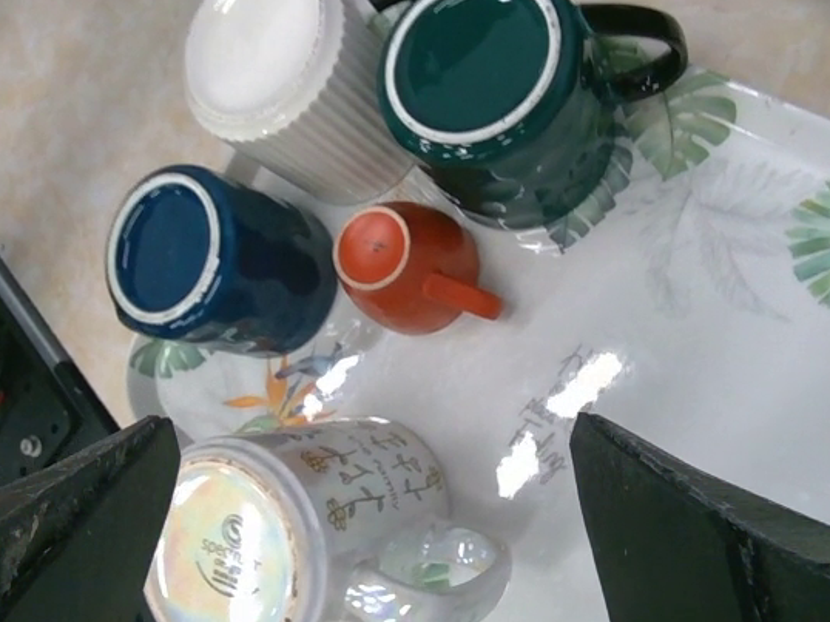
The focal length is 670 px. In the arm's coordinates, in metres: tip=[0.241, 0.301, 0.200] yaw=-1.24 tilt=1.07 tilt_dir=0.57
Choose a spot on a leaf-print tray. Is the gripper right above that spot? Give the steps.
Leaf-print tray: at (759, 317)
Spot straight below the gripper: (530, 432)
Gap right in the picture ~ 0.098 m
Gap up in the picture ~ 0.048 m
Picture right, in the arm's axes = (cos(yaw), sin(yaw)) = (cos(-1.24), sin(-1.24)) = (0.325, -0.946)
Picture up, in the arm's axes = (-sin(yaw), cos(yaw)) = (0.946, 0.325)
Move = gap right * picture right + gap up * picture up = 0.098 * (0.325, -0.946) + 0.048 * (0.946, 0.325) = (0.077, -0.077) m
Goal = tip + move = (0.241, 0.301) + (0.077, -0.077) = (0.318, 0.224) m
Distance to move = sqrt(0.077**2 + (-0.077)**2) = 0.109 m
Lined up (within 0.02 m)? 0.109 >= 0.02, so no
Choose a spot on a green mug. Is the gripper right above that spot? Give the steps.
Green mug: at (502, 85)
Spot straight below the gripper: (530, 432)
Gap right in the picture ~ 0.010 m (measured in the arm's xy plane; from this camera angle, the point appears left of the landing spot)
Gap up in the picture ~ 0.125 m
Picture right, in the arm's axes = (cos(yaw), sin(yaw)) = (cos(-1.24), sin(-1.24)) = (0.325, -0.946)
Picture up, in the arm's axes = (-sin(yaw), cos(yaw)) = (0.946, 0.325)
Move = gap right * picture right + gap up * picture up = 0.010 * (0.325, -0.946) + 0.125 * (0.946, 0.325) = (0.121, 0.031) m
Goal = tip + move = (0.241, 0.301) + (0.121, 0.031) = (0.362, 0.332) m
Distance to move = sqrt(0.121**2 + 0.031**2) = 0.125 m
Lined up (within 0.02 m)? 0.125 >= 0.02, so no
